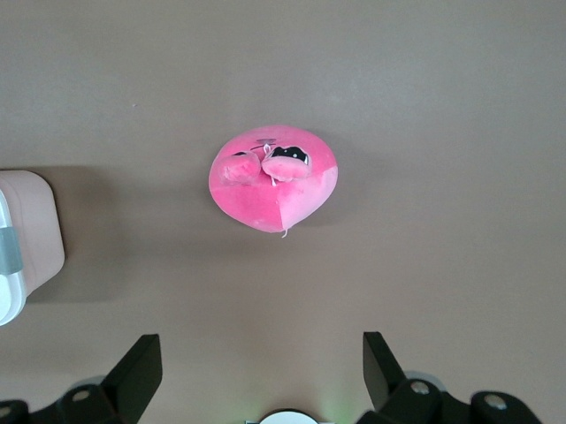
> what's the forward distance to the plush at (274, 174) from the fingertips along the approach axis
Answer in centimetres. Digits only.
24.1
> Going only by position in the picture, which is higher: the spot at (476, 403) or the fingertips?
the fingertips
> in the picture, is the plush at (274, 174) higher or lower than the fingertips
higher
